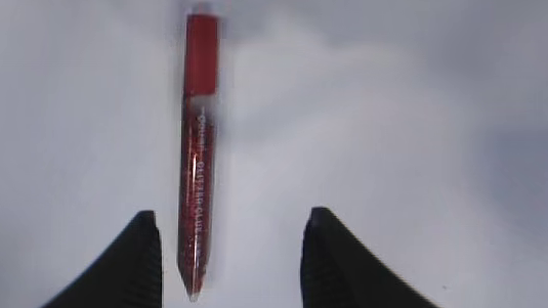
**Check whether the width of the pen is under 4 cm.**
Yep

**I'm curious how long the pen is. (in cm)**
13.5

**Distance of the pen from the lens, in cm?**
21.8

